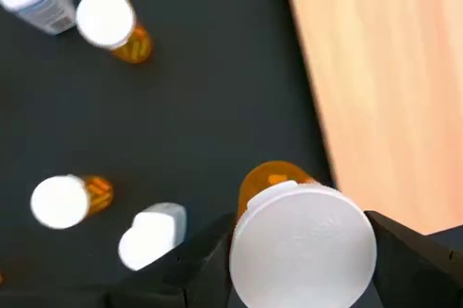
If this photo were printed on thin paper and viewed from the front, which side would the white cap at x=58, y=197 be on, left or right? Left
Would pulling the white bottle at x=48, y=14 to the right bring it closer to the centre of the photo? Yes
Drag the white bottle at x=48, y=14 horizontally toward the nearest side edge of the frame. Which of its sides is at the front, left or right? Left
